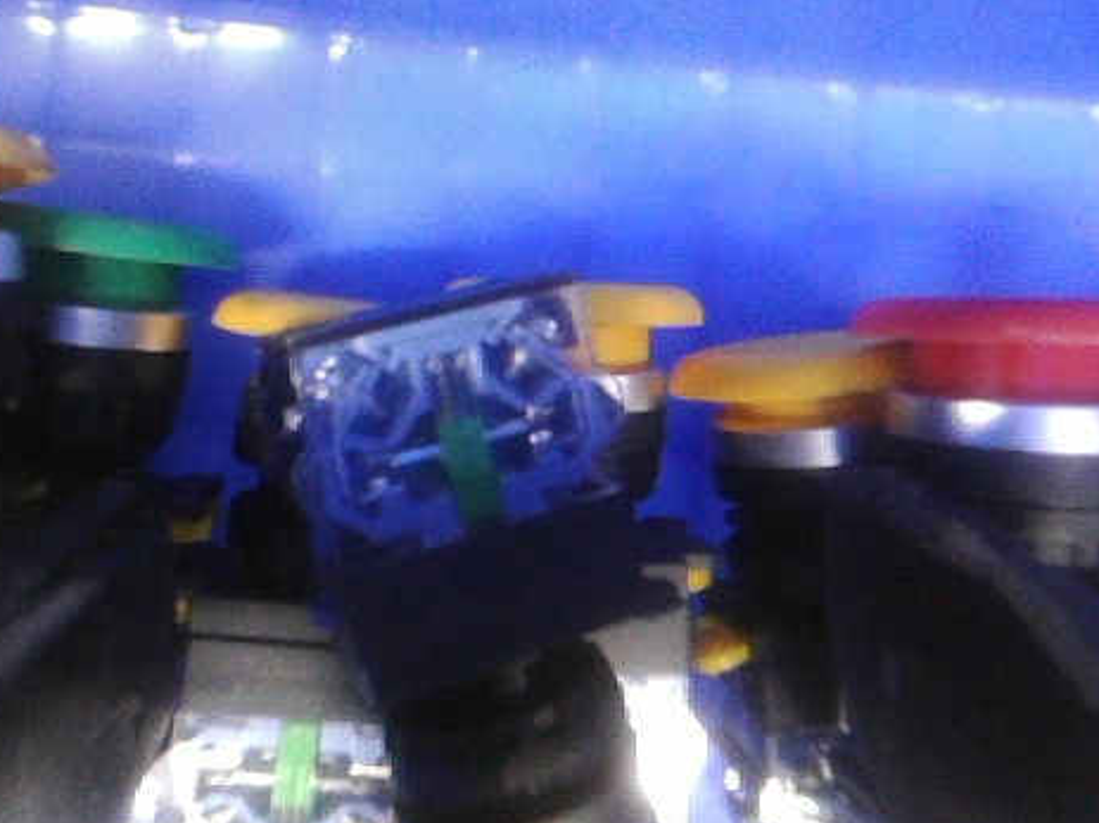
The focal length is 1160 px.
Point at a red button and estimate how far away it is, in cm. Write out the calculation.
Location: (979, 349)
Opposite edges: (1021, 402), (1023, 300)
Span in pixels = √((1023 - 1021)² + (402 - 300)²) = 102 px
Real span ≈ 1.2 cm
Distance from the camera = focal length × real span / span in pixels = 1160 × 1.2 / 102 = 13.6 cm
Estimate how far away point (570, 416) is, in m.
0.125
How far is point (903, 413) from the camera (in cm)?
14.4
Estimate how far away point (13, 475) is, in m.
0.129
